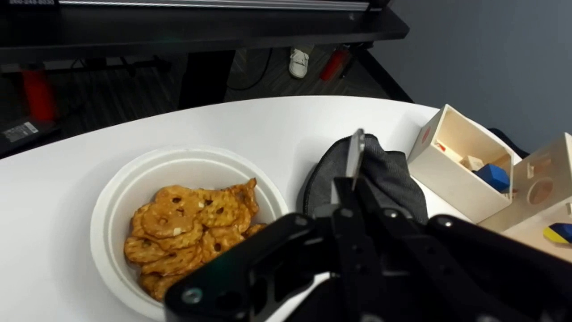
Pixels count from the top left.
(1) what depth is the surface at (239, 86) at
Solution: 163.2 centimeters.
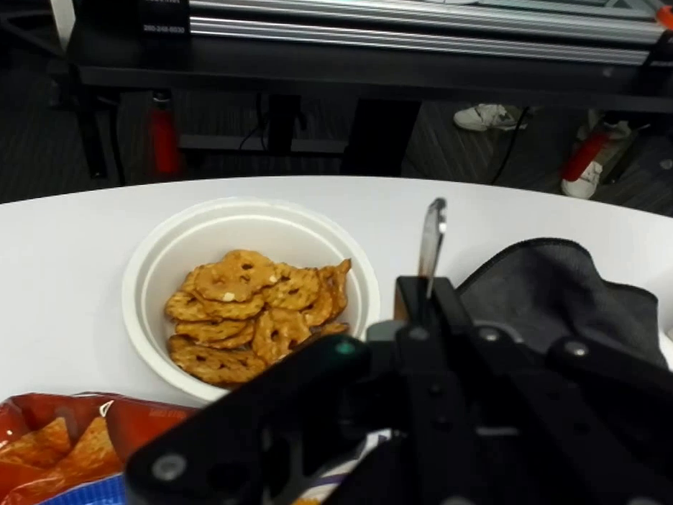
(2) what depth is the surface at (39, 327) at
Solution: 33.9 centimeters.
